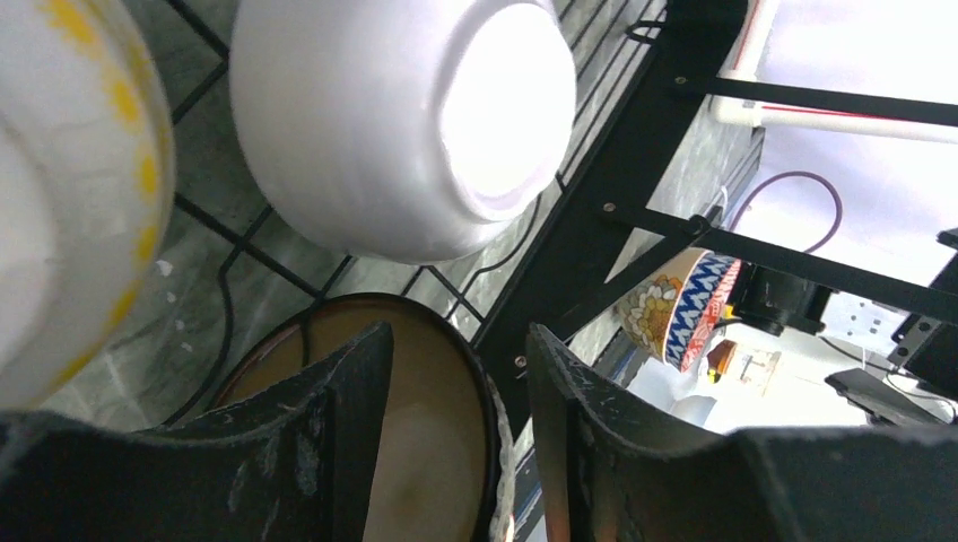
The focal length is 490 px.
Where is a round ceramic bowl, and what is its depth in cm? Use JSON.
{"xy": [403, 96], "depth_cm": 11.1}
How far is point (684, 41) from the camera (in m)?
0.30
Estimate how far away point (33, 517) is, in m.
0.03
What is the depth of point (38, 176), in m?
0.06
